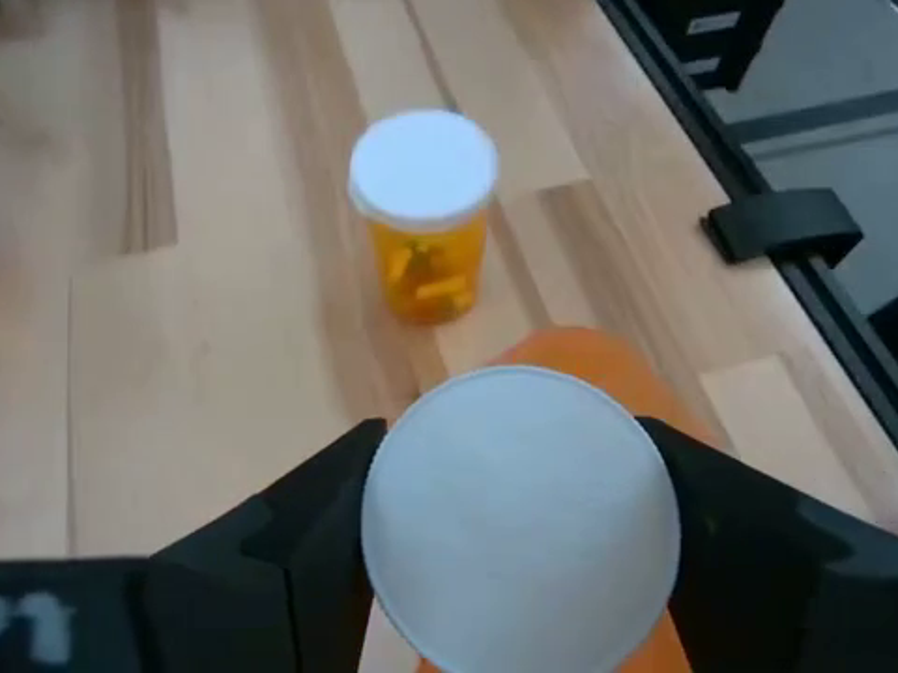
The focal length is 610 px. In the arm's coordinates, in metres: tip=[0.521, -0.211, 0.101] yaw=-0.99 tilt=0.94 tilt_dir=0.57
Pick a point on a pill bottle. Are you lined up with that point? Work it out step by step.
Pill bottle: at (524, 515)
Where the gripper would land, going straight down: (517, 448)
Offset right in the picture ≈ -0.002 m
Offset up in the picture ≈ -0.017 m
Picture right, in the arm's axes = (cos(yaw), sin(yaw)) = (cos(-0.99), sin(-0.99)) = (0.549, -0.836)
Picture up, in the arm's axes = (-sin(yaw), cos(yaw)) = (0.836, 0.549)
Move = offset right · picture right + offset up · picture up = -0.002 · (0.549, -0.836) + (-0.017) · (0.836, 0.549) = (-0.015, -0.008) m
Target = tip + move = (0.521, -0.211) + (-0.015, -0.008) = (0.506, -0.219) m
Length of the move = √((-0.015)² + (-0.008)²) = 0.017 m
Lined up (within 0.02 m)? 0.017 < 0.02, so yes
